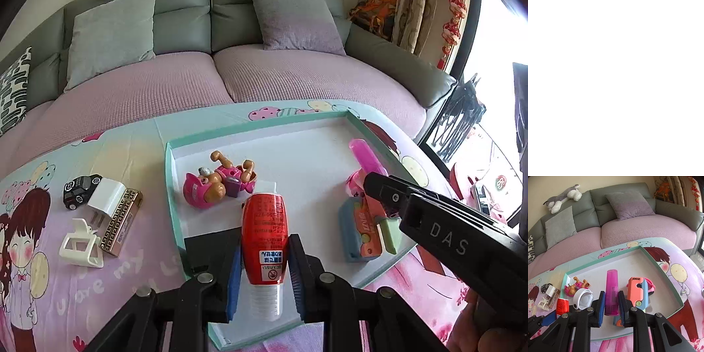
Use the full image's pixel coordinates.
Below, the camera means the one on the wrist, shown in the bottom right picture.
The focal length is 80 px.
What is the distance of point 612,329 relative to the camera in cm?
13.9

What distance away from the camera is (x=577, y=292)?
0.175 m

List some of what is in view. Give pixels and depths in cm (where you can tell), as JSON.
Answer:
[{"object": "pink translucent tube", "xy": [612, 291], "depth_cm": 11.9}, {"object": "orange-and-blue toy", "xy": [637, 292], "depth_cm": 14.9}, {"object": "grey-and-purple sofa", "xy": [636, 233], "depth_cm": 44.4}, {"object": "white round band", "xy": [583, 299]}]

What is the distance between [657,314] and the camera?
6.6cm

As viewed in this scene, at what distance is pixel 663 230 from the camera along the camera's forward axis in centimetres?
43.5

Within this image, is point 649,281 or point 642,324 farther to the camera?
point 649,281

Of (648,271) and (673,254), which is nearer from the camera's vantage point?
(648,271)

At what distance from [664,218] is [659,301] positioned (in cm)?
73.7

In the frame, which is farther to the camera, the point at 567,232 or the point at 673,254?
the point at 567,232

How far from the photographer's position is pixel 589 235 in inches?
23.73

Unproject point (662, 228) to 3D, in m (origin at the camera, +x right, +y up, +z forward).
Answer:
(0.306, 0.241, 0.448)

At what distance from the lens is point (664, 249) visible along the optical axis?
0.278 meters

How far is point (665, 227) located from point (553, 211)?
1.152m

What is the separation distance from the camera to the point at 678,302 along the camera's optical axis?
131mm

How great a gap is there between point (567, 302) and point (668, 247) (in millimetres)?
366

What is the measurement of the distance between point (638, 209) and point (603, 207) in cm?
37.9

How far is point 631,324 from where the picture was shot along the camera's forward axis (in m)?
0.063

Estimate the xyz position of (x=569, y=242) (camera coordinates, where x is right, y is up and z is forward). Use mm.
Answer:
(-375, 179, 587)
